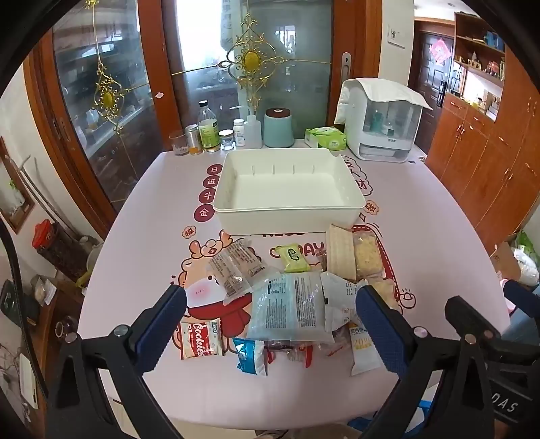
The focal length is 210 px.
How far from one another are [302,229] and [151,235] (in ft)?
1.236

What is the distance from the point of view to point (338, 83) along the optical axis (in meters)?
0.620

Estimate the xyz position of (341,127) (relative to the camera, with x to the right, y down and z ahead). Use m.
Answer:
(0.294, -0.407, 0.729)

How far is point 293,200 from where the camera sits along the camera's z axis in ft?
1.746

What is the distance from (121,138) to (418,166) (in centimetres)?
133.7

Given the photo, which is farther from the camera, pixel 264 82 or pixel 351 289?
pixel 264 82

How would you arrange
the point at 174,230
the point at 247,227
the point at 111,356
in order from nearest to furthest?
the point at 111,356, the point at 247,227, the point at 174,230

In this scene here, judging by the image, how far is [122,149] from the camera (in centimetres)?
78.6

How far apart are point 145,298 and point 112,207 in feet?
3.408

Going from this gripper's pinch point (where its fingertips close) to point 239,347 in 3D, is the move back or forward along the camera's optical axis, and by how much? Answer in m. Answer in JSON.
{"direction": "forward", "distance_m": 0.137}

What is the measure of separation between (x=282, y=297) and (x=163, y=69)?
0.825 metres

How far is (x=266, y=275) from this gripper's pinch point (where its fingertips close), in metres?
0.227

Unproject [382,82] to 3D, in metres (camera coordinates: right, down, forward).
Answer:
(0.366, -0.470, 0.468)

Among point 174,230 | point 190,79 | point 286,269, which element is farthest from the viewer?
point 190,79

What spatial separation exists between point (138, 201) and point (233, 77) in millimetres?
538

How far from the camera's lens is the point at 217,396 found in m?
0.246

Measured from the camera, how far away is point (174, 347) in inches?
11.78

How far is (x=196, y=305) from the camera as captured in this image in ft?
1.165

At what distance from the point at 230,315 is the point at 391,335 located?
0.321 m

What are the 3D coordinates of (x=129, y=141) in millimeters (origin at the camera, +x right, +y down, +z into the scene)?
(-667, -416, 765)

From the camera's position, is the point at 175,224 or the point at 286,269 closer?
the point at 286,269

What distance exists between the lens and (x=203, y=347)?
290mm

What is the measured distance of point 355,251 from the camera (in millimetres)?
388

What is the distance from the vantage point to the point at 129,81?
547 millimetres

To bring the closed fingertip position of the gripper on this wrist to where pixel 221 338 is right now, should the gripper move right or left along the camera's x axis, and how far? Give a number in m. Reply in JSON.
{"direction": "left", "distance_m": 0.079}

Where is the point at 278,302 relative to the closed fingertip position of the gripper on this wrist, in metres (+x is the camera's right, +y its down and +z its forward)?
(0.016, 0.081, 0.184)
